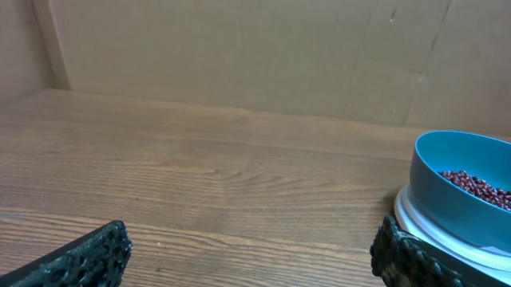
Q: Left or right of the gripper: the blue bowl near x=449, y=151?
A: The blue bowl near x=449, y=151? right.
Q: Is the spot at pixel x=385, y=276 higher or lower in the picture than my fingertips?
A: In the picture, the spot at pixel x=385, y=276 appears lower than the fingertips.
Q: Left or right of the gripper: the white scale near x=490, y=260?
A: The white scale near x=490, y=260? right.
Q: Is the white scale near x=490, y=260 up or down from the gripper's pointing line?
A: Go down.
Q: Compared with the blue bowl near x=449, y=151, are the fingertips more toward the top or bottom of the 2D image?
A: The fingertips are closer to the bottom edge than the blue bowl near x=449, y=151.
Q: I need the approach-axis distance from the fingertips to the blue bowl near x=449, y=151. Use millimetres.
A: About 240 millimetres along the axis.
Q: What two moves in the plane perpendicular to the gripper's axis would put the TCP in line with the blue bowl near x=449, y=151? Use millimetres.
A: Move the gripper 264 millimetres right and 90 millimetres down.
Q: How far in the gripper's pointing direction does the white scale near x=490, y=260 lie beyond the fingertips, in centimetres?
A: Estimated 10.8 centimetres.
